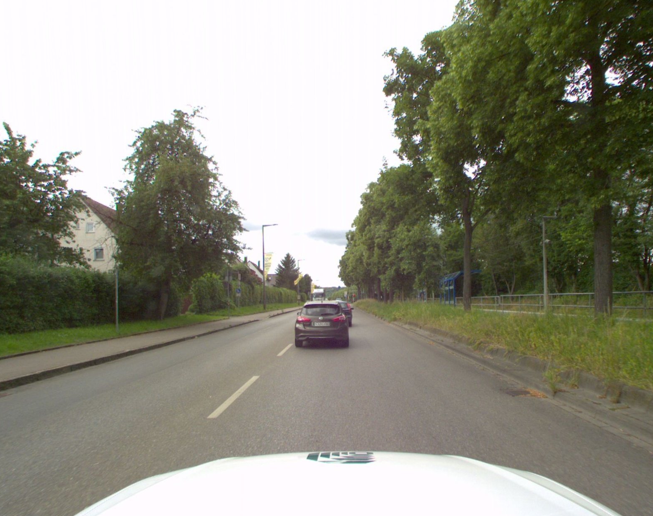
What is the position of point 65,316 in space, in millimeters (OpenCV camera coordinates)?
(-12070, 2702, 18963)

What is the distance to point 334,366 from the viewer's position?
30.1ft

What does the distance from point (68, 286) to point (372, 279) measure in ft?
152

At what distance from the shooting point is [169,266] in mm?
23857

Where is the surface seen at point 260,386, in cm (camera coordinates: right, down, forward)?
(-117, 229, 714)

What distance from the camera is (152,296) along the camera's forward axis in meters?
27.7

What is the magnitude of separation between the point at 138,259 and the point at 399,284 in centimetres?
1925

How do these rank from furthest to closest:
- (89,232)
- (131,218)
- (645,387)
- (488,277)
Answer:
(488,277), (89,232), (131,218), (645,387)

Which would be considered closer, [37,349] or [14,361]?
[14,361]

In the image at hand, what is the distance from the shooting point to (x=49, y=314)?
18060 millimetres

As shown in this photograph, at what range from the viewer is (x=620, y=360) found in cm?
565

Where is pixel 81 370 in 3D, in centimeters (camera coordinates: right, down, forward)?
(-616, 281, 1016)

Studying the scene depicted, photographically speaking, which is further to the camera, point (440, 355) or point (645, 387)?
point (440, 355)

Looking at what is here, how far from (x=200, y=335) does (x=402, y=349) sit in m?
10.9

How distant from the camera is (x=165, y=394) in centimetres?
675

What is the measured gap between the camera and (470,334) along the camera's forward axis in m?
11.4

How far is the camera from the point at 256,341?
1547 cm

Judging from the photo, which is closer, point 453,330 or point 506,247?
point 453,330

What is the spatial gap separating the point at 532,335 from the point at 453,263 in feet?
182

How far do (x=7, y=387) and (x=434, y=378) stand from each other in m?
8.40

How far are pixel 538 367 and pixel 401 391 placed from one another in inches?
112

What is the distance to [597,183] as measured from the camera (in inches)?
337

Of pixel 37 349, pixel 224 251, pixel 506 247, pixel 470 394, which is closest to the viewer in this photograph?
pixel 470 394
